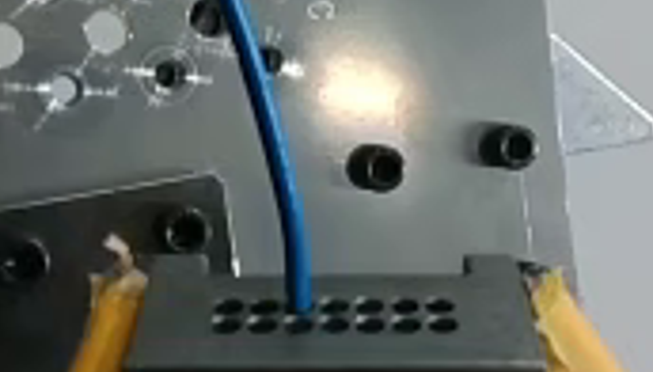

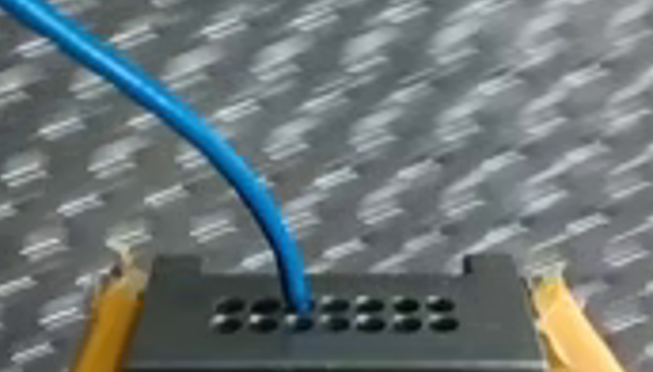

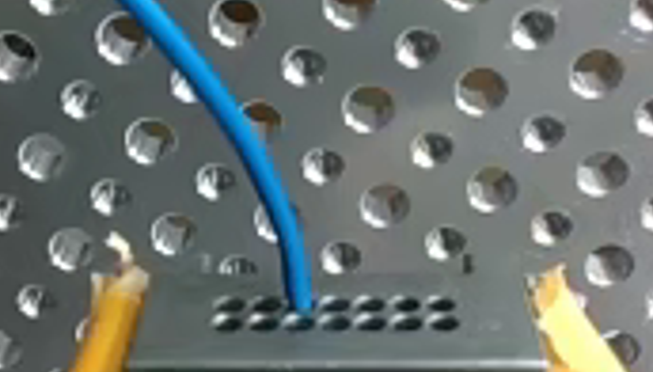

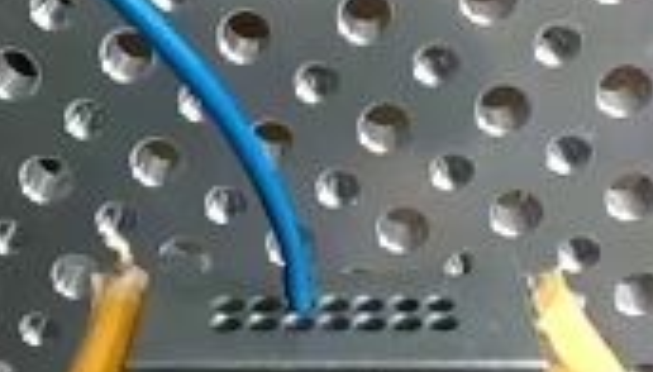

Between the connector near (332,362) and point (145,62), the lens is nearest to the connector near (332,362).
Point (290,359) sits 11.3 centimetres from the camera.
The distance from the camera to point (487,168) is 19.8 centimetres.
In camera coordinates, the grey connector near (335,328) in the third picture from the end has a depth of 11.7 centimetres.
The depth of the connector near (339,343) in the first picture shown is 11.2 centimetres.
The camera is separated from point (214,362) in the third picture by 11.2 centimetres.
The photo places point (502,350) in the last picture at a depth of 11.3 centimetres.
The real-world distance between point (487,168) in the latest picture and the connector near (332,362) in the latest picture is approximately 9.2 centimetres.
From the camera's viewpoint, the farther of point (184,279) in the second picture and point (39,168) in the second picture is point (39,168) in the second picture.
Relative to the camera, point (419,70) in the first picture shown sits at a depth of 23.6 centimetres.
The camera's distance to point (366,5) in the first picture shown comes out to 23.2 centimetres.
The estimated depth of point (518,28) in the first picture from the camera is 24.1 centimetres.
